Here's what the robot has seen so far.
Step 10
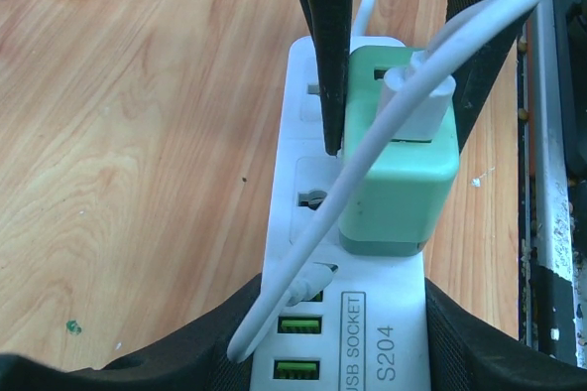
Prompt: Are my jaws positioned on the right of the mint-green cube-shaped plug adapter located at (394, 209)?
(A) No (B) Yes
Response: A

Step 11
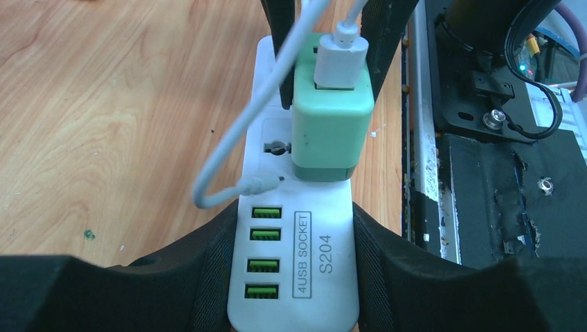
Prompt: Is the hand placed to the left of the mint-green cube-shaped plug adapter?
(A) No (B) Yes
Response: B

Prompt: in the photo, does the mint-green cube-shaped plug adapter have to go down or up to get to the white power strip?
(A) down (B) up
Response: A

